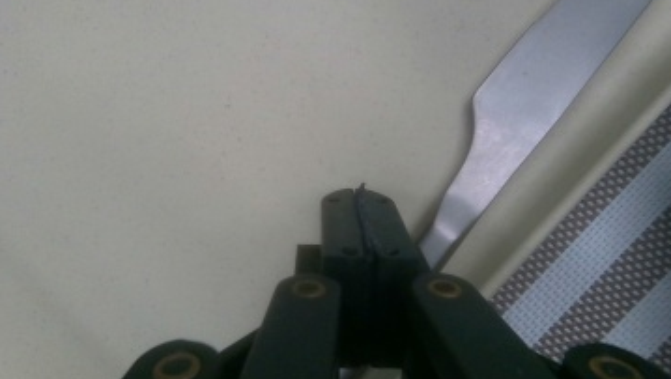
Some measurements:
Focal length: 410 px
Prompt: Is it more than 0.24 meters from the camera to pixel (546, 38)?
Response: nope

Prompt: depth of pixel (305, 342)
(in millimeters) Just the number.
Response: 58

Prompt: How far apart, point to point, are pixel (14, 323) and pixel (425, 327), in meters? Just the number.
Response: 0.124

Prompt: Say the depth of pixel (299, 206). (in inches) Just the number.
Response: 4.5

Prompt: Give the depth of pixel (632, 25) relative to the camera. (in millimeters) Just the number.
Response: 108

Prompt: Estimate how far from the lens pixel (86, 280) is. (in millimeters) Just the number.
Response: 116

